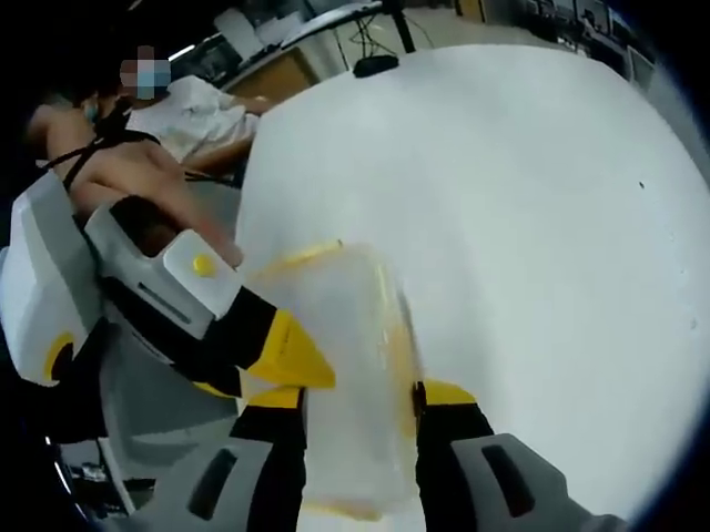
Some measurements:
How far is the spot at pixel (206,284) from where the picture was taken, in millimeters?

66 millimeters.

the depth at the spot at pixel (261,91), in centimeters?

130 centimeters.

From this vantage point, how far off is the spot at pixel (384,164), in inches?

10 inches.

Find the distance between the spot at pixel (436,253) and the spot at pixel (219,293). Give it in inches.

7 inches.

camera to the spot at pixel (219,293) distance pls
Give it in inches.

3 inches.

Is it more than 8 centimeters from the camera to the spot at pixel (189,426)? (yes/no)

Yes.

